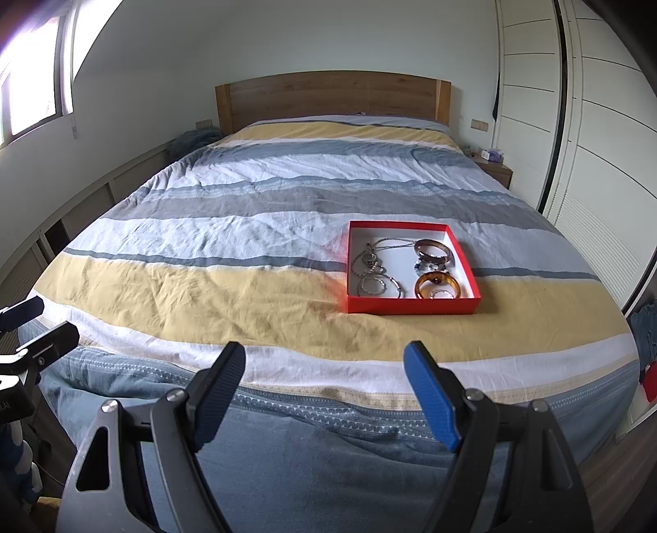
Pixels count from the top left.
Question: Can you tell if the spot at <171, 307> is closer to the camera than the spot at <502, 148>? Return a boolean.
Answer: True

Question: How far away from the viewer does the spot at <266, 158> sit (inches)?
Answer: About 40.8 in

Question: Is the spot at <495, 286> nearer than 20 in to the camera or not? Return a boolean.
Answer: True

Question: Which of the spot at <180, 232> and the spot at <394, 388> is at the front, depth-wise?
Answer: The spot at <394, 388>

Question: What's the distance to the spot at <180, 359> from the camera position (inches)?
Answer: About 11.3 in

